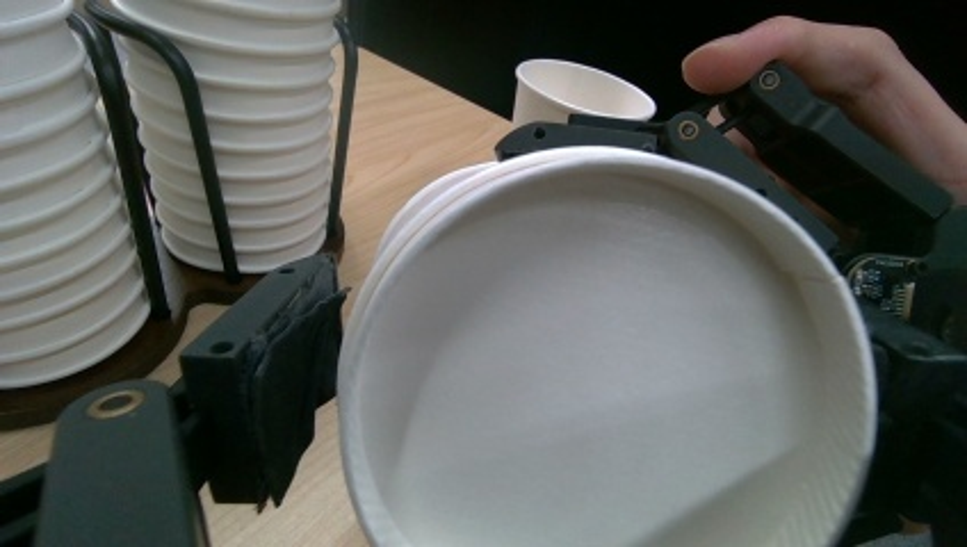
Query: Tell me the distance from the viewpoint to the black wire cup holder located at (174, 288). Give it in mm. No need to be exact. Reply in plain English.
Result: The camera is separated from the black wire cup holder located at (174, 288) by 241 millimeters.
